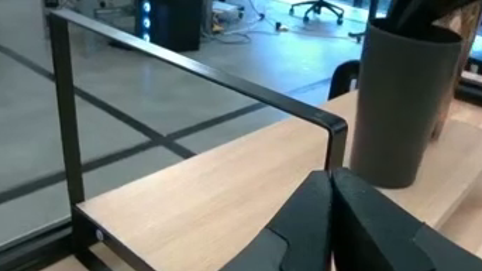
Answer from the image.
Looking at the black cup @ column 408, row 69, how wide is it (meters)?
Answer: 0.063 meters.
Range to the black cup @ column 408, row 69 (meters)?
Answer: 0.339 meters.
